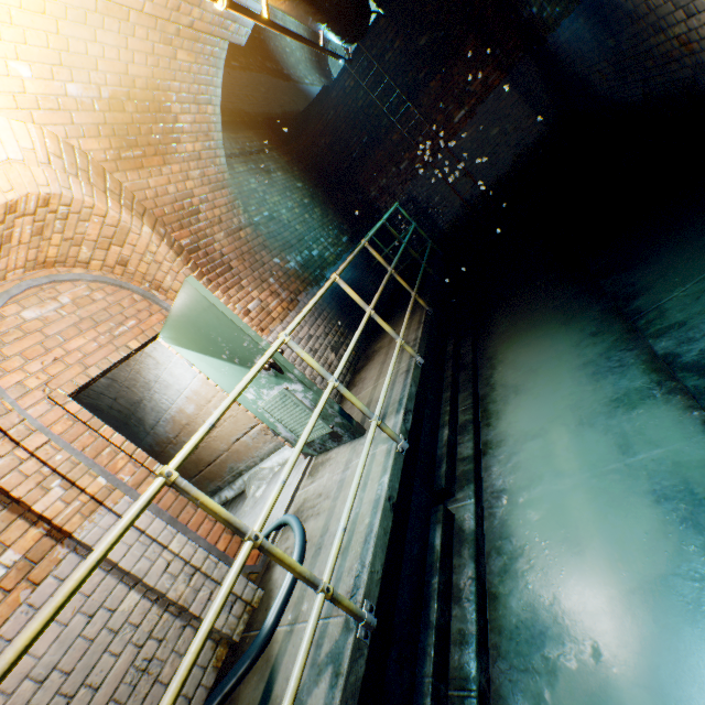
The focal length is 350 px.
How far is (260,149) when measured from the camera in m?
7.38

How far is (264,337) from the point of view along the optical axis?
4.30m

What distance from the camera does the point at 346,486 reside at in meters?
2.95

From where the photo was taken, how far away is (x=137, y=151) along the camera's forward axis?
11.2ft

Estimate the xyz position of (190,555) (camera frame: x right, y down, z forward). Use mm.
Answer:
(-1174, 1468, 2547)

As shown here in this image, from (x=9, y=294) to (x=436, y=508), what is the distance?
3.96 metres

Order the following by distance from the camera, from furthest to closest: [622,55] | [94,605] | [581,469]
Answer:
1. [622,55]
2. [581,469]
3. [94,605]

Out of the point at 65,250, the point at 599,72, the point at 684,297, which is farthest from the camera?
the point at 599,72

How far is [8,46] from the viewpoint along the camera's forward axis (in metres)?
2.26

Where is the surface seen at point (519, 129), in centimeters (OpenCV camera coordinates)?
(348, -465, 735)

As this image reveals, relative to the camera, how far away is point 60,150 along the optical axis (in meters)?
2.70

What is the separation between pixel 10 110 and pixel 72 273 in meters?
1.34

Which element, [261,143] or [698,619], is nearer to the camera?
[698,619]

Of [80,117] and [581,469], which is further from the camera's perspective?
[80,117]

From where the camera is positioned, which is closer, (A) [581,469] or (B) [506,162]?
(A) [581,469]

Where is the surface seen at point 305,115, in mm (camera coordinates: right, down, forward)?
(-1095, -5551, 8242)

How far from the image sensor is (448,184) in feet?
26.2

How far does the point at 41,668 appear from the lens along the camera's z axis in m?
1.95

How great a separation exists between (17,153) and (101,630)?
3196mm

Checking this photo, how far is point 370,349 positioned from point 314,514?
2985mm

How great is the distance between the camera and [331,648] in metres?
1.82

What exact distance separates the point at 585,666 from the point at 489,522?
42.6 inches

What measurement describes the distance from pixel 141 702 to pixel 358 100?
9.68m
